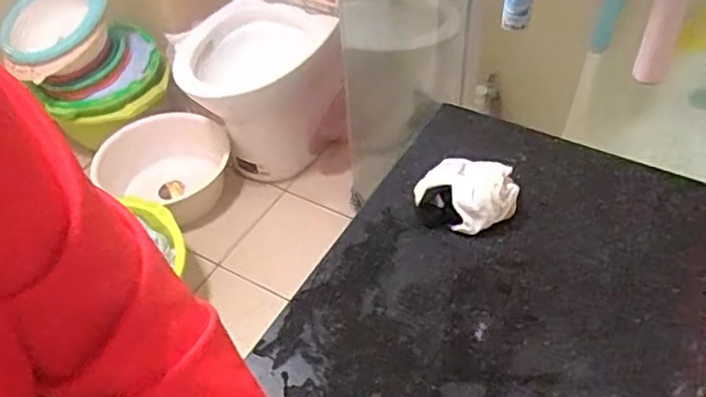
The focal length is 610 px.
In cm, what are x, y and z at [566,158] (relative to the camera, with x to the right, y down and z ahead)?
(22.5, -4.2, 64.2)

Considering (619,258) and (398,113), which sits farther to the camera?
(398,113)

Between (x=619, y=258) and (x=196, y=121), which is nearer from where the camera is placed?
(x=619, y=258)

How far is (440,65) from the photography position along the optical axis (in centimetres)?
182.0

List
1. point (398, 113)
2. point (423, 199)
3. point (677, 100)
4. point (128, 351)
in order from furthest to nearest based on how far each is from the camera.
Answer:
1. point (398, 113)
2. point (677, 100)
3. point (423, 199)
4. point (128, 351)

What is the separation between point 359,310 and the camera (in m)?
0.53

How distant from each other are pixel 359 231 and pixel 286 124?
1162 millimetres

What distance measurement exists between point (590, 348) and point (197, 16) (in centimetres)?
163.4

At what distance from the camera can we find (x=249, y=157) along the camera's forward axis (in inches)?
69.02

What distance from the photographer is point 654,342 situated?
496 millimetres

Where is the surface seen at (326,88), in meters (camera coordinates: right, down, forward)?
(-0.071, -0.294, 1.643)

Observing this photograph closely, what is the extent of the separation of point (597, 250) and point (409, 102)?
1.55 meters

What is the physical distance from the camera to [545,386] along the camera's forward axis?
18.57 inches

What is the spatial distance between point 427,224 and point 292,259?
1271 mm

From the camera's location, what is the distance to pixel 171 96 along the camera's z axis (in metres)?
1.81

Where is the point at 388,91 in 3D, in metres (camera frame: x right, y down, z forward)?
(0.122, -0.362, 2.077)

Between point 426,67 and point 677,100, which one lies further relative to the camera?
point 426,67

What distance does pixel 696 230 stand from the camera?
0.57 metres

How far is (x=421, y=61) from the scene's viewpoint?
1819 mm

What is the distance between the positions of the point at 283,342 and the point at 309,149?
4.092 feet

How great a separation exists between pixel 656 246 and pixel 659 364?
12.6 centimetres

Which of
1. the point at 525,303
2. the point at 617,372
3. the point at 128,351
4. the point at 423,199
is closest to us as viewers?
the point at 128,351

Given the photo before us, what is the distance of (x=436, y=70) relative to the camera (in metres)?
1.85
